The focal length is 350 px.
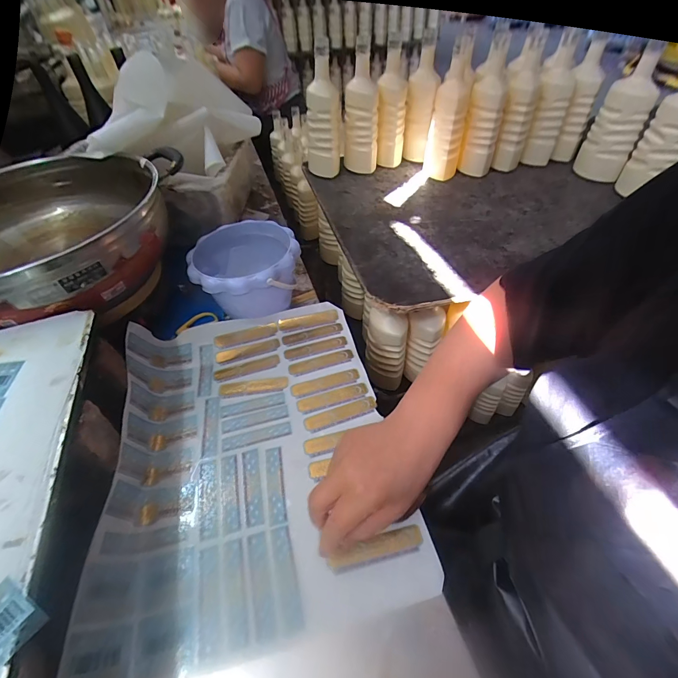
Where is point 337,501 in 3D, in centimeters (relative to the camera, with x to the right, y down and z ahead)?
(-0.1, 13.8, 29.8)

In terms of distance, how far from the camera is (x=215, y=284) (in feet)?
1.500

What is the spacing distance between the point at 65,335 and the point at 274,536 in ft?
1.004

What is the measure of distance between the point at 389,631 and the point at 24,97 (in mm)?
1450

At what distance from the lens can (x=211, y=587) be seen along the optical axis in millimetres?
326

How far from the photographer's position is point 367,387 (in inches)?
18.32

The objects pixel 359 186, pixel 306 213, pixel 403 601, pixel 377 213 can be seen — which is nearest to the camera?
pixel 403 601

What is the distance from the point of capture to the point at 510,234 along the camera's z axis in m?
0.671

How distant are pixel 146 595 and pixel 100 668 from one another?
0.173ft

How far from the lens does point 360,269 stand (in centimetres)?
59.5

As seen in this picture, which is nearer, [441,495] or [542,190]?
[441,495]

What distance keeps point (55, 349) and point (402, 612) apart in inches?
16.63

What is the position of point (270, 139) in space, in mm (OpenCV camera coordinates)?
(-283, -820, 1446)

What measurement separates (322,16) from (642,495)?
2.096 m

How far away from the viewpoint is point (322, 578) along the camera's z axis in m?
0.327

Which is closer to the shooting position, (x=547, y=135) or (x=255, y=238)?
(x=255, y=238)

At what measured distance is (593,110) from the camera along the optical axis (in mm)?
817

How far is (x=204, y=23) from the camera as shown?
148.8 cm

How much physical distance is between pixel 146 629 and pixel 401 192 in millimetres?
843

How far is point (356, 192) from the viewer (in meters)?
0.815

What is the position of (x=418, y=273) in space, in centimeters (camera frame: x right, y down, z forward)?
(13.4, -11.1, 59.3)

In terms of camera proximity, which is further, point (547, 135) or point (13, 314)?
point (547, 135)

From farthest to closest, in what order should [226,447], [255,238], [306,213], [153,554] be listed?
[306,213] → [255,238] → [226,447] → [153,554]
